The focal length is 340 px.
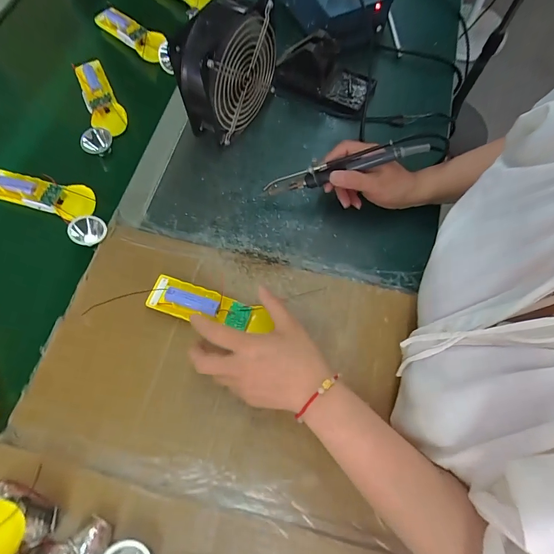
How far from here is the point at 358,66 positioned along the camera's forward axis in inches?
20.59

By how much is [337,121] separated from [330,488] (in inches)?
18.49

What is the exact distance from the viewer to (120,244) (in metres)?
0.435

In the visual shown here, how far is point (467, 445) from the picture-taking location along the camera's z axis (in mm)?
234

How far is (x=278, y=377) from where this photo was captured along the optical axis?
0.305 metres

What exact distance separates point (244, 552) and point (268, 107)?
0.542m

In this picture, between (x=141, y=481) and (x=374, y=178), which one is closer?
(x=141, y=481)

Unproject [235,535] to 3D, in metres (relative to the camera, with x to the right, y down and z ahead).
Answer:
(-0.040, 0.245, 0.321)

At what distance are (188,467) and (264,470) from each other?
0.079 metres

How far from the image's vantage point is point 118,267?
0.428m

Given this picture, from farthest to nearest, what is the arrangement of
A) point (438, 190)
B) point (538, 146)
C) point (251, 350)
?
1. point (438, 190)
2. point (251, 350)
3. point (538, 146)

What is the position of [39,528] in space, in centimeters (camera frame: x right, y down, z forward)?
(-21.4, 22.6, 30.5)

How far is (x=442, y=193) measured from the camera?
41.3 cm

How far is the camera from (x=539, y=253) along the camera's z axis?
220mm

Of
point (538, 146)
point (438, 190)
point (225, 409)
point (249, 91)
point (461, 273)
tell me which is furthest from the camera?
point (249, 91)

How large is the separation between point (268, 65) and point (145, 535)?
1.784ft

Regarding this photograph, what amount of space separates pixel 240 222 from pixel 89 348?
237 millimetres

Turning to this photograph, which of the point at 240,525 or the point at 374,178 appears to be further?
the point at 374,178

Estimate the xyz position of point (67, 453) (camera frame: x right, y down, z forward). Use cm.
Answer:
(-21.5, 18.1, 34.9)

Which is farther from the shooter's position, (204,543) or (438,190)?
(438,190)

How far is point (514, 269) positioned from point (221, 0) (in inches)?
14.82

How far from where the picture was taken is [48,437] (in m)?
0.354

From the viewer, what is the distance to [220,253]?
1.446 feet
